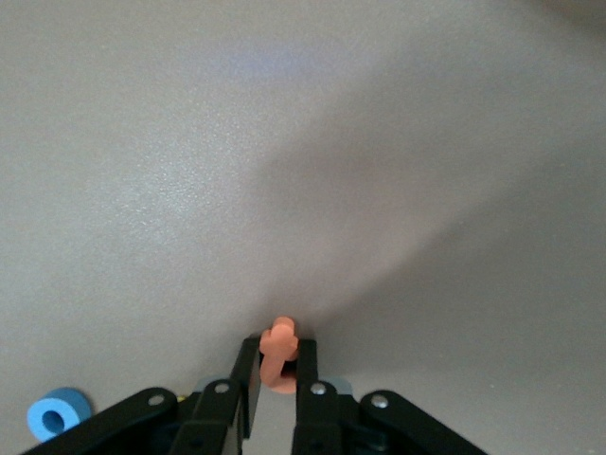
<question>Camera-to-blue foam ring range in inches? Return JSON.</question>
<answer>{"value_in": 6.4}</answer>
